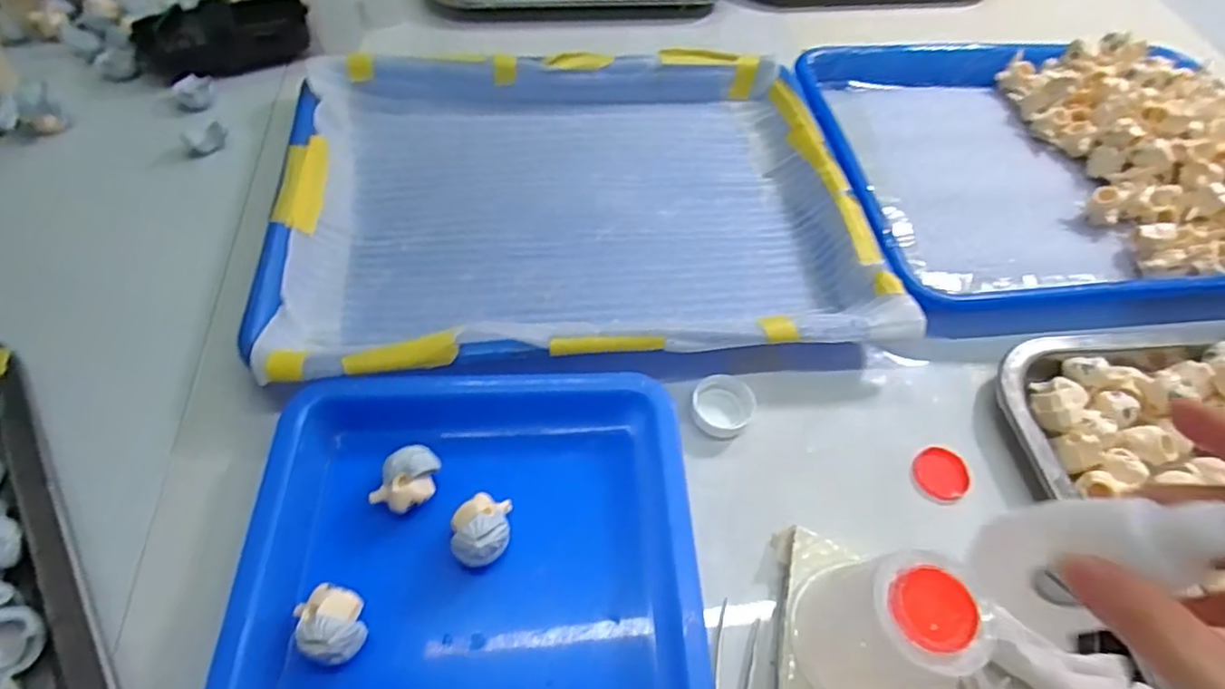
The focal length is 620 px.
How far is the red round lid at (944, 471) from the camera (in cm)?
30.0
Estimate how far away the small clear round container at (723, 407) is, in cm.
30.9
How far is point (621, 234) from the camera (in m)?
0.35
